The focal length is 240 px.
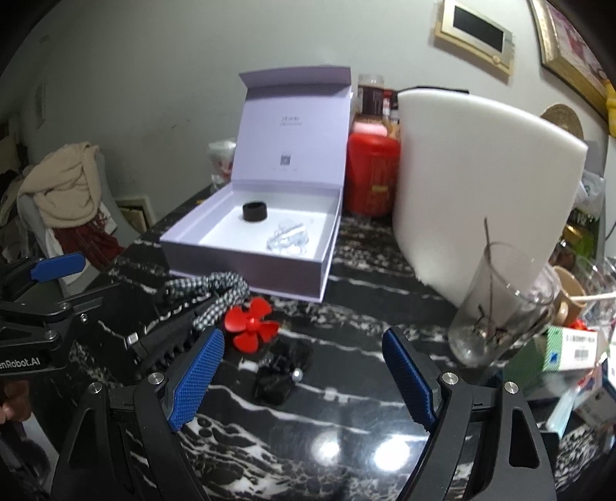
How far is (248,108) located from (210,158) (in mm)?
137

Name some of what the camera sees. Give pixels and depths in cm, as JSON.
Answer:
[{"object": "red fan blade", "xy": [252, 321], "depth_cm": 21.8}, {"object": "small black clip", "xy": [278, 372], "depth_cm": 18.1}]

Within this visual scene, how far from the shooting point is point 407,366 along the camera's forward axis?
3.27 inches

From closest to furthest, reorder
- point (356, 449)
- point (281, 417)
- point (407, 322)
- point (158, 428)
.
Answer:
point (158, 428)
point (356, 449)
point (281, 417)
point (407, 322)

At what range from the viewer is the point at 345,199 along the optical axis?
1.461 ft

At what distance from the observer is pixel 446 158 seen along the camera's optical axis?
0.220m

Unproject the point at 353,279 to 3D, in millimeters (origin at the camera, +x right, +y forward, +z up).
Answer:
(65, 304, -21)

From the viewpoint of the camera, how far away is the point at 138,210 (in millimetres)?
862

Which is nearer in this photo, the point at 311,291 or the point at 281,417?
the point at 281,417

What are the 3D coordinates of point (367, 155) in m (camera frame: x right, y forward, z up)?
(0.109, 0.363, 0.184)

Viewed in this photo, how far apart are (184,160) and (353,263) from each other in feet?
2.346

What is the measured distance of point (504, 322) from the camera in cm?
13.9

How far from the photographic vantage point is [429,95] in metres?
0.212

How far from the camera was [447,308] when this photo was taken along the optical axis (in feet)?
0.844

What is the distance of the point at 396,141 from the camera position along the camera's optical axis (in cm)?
36.2

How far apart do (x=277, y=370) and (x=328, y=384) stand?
0.164ft

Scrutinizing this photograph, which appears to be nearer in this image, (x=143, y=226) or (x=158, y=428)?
(x=158, y=428)

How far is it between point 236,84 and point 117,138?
64.3 cm
